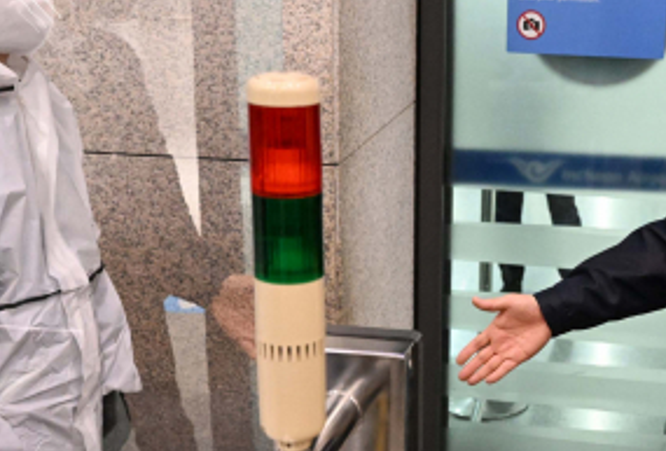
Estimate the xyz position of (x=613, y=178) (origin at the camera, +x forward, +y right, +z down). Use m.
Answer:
(2.77, 0.73, -0.12)

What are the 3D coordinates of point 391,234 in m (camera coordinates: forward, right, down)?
(2.55, 0.14, 0.02)

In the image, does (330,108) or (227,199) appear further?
(330,108)

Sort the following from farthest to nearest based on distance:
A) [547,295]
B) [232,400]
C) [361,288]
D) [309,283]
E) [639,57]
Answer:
1. [639,57]
2. [361,288]
3. [547,295]
4. [232,400]
5. [309,283]

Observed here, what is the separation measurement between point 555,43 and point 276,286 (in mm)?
2136

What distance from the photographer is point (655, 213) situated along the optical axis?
277cm

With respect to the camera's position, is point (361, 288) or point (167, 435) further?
point (361, 288)

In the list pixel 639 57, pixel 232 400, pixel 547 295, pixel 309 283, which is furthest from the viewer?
pixel 639 57

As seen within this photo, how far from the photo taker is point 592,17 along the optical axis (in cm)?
267

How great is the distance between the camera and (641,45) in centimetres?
265

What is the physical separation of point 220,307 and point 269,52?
410mm

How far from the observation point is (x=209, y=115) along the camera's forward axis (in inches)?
42.6

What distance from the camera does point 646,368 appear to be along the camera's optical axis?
293 centimetres

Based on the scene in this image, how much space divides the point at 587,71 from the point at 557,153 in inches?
8.8

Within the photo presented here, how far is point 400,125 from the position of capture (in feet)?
8.56

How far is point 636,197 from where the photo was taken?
2772 mm

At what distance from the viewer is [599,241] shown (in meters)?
2.82

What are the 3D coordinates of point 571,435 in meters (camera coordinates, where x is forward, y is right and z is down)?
(3.03, 0.68, 0.60)

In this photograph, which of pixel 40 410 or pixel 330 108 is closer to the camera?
pixel 40 410

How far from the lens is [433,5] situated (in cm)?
271

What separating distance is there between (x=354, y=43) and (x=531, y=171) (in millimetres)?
922

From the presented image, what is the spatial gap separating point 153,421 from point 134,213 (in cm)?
25

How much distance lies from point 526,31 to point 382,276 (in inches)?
29.8
